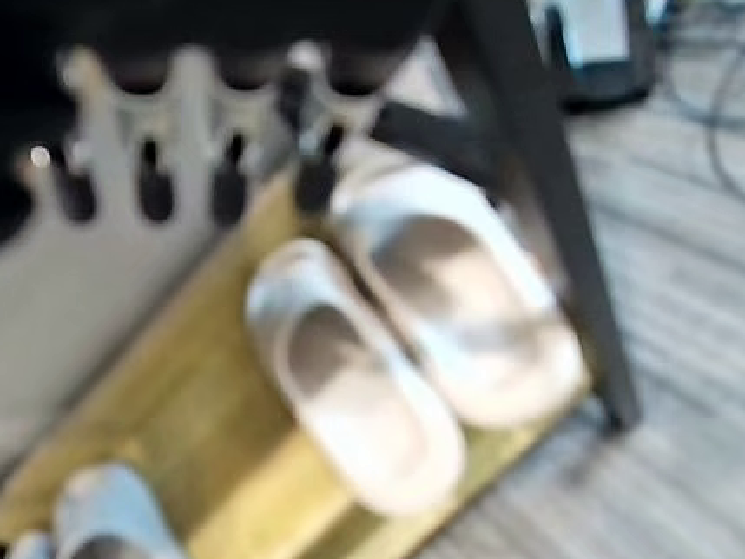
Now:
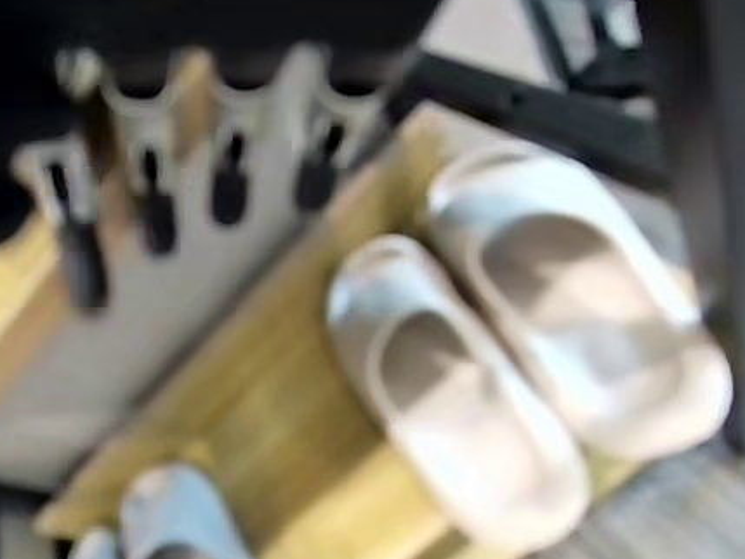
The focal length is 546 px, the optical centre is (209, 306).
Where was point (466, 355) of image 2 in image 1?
[361, 343]
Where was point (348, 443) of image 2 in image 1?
[263, 432]
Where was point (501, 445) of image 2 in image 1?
[391, 423]
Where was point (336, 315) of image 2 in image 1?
[253, 313]
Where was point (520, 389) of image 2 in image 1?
[405, 370]
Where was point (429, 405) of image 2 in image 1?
[332, 390]
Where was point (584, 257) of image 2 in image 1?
[458, 254]
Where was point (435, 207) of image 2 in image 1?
[336, 212]
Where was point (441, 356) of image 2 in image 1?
[342, 346]
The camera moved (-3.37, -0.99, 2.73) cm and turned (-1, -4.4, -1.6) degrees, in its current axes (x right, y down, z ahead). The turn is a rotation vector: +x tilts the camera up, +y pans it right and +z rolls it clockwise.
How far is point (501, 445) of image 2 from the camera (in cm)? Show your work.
Same point in image 1: (391, 423)
Lens distortion: small
With the camera's turn undone = (391, 423) rotated by (1, 4.4, 1.6) degrees = (435, 422)
Shift in x = 435 - 501 = -66 px
Pixels from centre = 435 - 209 = 226 px
Depth = (focal length * move right - pixels from centre * move ahead) / shift = (546 * (-3.37) - 226 * 2.73) / (-66) = (-1840.02 - 616.98) / (-66) = -2457 / (-66) = 37.2 cm
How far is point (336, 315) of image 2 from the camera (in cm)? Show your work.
Same point in image 1: (253, 313)
Lens distortion: small
With the camera's turn undone = (253, 313) rotated by (1, 4.4, 1.6) degrees = (295, 305)
Shift in x = 295 - 336 = -41 px
Pixels from centre = 295 - 209 = 86 px
Depth = (focal length * move right - pixels from centre * move ahead) / shift = (546 * (-3.37) - 86 * 2.73) / (-41) = (-1840.02 - 234.78) / (-41) = -2074.8 / (-41) = 50.6 cm
